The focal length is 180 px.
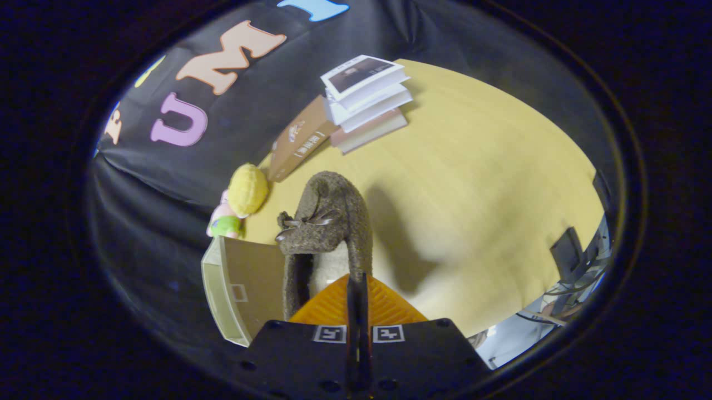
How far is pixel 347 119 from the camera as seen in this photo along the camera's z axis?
34.3 cm

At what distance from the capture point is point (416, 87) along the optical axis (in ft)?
1.235

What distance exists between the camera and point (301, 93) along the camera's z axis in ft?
1.954

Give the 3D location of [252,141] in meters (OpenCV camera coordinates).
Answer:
(-0.522, -0.357, 0.707)

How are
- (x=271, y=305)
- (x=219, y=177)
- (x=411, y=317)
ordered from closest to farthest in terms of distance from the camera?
1. (x=411, y=317)
2. (x=271, y=305)
3. (x=219, y=177)

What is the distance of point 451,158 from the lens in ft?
0.921

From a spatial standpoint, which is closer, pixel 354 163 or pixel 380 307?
pixel 380 307

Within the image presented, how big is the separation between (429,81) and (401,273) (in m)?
0.540

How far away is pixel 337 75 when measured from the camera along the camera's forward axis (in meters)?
0.391

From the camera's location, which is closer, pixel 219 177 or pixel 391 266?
pixel 391 266

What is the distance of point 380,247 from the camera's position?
300 millimetres

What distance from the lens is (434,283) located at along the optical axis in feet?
0.778

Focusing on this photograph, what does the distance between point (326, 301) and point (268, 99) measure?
0.829 meters

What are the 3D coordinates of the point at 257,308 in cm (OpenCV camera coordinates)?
(-18.9, 21.2, 24.1)

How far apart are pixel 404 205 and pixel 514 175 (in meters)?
0.203

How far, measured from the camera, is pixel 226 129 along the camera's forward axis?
22.99 inches

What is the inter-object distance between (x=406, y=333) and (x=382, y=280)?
0.232 m
